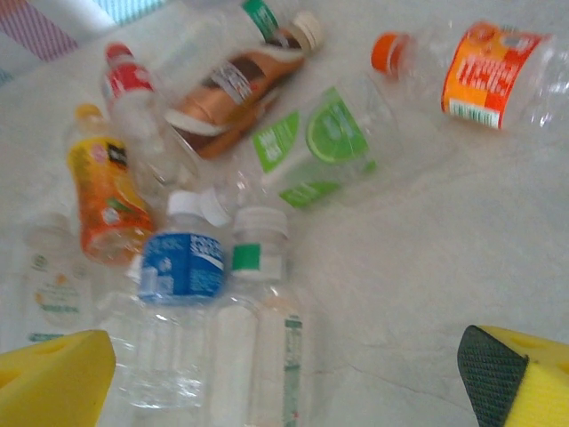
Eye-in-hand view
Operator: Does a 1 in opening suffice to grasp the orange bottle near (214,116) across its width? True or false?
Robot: False.
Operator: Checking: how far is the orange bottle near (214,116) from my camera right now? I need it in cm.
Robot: Depth: 29.6 cm.
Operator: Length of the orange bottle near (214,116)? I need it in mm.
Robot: It's 163 mm long.
